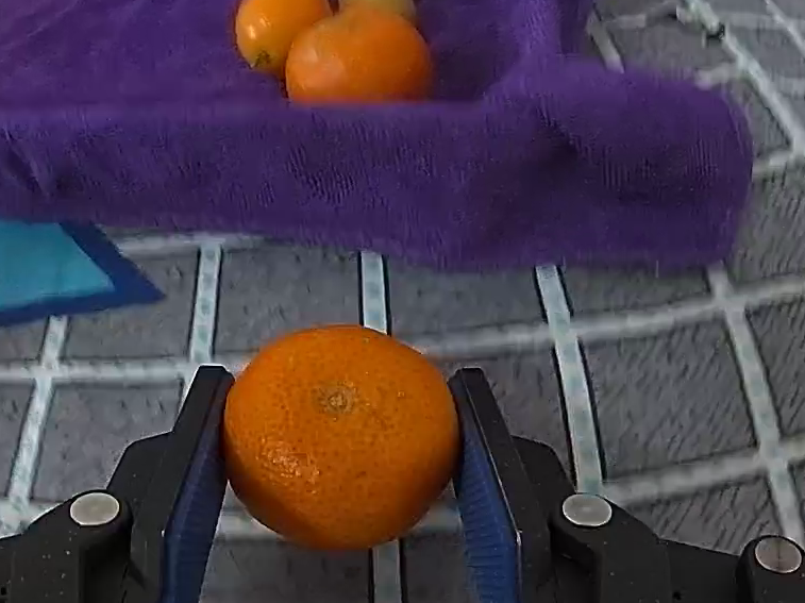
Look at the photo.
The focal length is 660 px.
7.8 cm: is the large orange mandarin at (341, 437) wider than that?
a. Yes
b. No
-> b
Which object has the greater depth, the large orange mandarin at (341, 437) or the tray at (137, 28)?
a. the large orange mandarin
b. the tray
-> b
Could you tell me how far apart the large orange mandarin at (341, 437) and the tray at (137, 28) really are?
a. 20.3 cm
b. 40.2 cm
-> a
